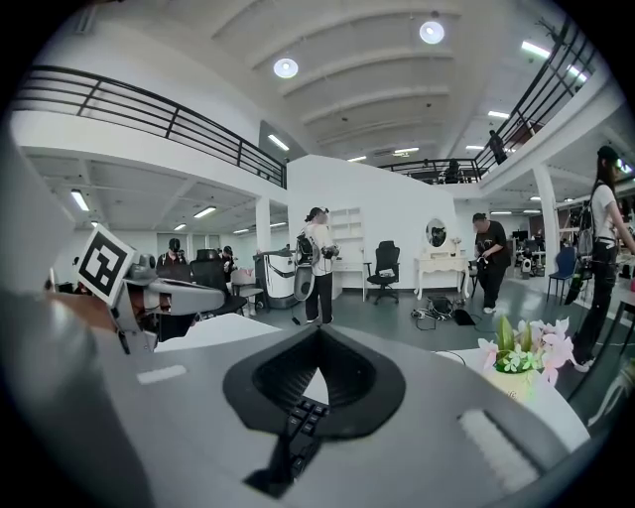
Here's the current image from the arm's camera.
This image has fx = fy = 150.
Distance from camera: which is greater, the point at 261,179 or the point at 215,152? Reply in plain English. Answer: Of the point at 261,179 and the point at 215,152, the one farther from the camera is the point at 261,179.
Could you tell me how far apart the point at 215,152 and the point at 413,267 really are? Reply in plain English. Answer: Straight-line distance, the point at 215,152 to the point at 413,267: 454 centimetres.
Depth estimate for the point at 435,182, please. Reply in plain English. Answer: The distance between the lens and the point at 435,182 is 365 centimetres.
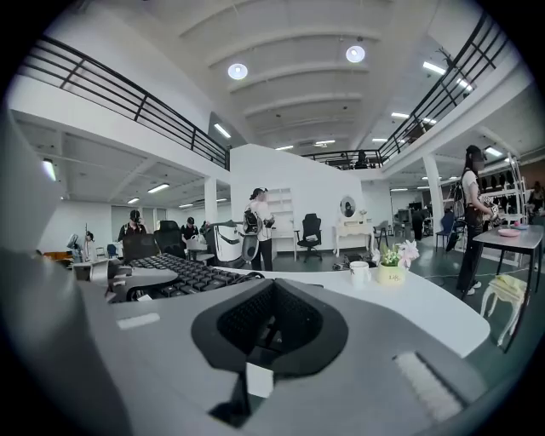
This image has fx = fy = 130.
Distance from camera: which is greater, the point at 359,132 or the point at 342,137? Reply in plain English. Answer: Of the point at 359,132 and the point at 342,137, the one farther from the camera is the point at 342,137.
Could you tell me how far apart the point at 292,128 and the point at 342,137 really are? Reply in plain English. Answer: Straight-line distance, the point at 292,128 to the point at 342,137: 310 centimetres.
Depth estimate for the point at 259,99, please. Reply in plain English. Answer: The distance between the lens and the point at 259,99 is 425 centimetres.
